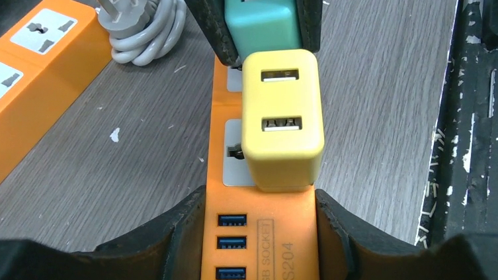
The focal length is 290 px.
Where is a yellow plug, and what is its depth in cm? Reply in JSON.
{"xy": [282, 98], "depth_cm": 9.1}
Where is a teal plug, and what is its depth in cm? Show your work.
Location: (262, 20)
Opposite edges: (229, 31), (297, 22)
Size in pixels = √((297 - 229)² + (31 - 22)²) = 69 px
Real size ≈ 2.4 cm
Distance = focal length × real size / size in pixels = 290 × 2.4 / 69 = 10.1 cm
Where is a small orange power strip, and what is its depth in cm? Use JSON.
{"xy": [49, 55], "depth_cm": 17.9}
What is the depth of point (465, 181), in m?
0.16
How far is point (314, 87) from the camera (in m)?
0.09
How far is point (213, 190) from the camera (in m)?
0.13
